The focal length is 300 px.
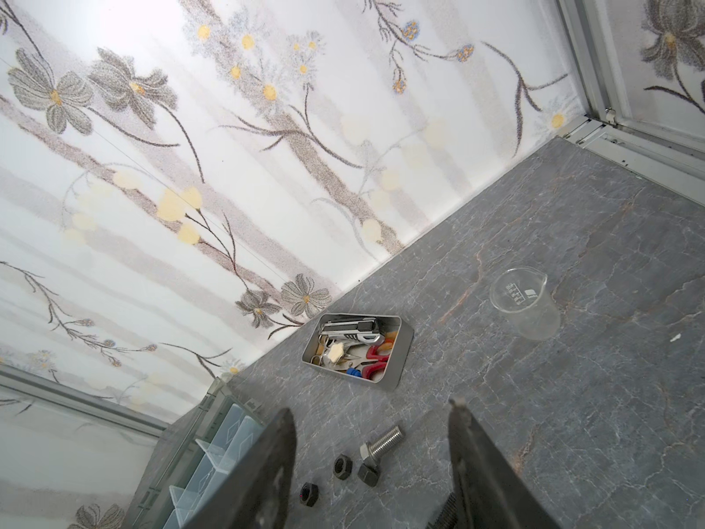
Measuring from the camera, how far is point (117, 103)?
0.45 metres

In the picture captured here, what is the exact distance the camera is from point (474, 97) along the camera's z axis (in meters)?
0.44

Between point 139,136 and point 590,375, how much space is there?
635 millimetres

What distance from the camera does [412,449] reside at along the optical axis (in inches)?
12.66

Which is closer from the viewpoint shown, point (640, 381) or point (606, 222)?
point (640, 381)

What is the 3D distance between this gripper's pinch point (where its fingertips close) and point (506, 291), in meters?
0.24

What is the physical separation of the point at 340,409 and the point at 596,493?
0.29 m

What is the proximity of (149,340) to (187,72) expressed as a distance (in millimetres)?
547

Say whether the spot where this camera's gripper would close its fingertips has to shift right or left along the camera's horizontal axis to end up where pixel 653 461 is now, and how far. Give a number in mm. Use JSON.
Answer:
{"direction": "right", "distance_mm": 201}

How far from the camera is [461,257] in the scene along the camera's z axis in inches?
16.81

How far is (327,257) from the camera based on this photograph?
595mm

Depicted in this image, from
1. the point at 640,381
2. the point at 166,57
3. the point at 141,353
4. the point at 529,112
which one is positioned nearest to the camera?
the point at 640,381

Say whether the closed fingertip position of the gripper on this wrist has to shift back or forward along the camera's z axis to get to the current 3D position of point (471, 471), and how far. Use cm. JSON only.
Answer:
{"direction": "back", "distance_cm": 2.2}

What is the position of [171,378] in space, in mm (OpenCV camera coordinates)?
(-446, 264, 781)

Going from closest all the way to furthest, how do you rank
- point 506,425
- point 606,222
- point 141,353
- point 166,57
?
point 506,425 < point 606,222 < point 166,57 < point 141,353

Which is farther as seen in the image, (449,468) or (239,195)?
(239,195)

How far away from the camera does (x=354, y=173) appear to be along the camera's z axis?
50.7 centimetres

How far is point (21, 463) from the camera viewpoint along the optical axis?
67.9 cm

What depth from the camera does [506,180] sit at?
1.484 ft

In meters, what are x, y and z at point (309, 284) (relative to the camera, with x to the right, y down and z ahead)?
(-0.085, 0.037, 0.629)

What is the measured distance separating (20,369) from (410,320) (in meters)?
0.90

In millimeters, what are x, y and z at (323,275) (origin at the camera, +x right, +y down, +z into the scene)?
(-56, 20, 618)

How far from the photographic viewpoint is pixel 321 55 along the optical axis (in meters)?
0.42

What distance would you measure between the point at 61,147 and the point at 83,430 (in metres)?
0.65

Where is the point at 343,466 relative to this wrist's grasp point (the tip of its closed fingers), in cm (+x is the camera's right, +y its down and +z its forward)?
(-1.4, 18.0, 27.3)

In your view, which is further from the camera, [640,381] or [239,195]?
[239,195]

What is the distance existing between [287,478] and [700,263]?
1.132 ft
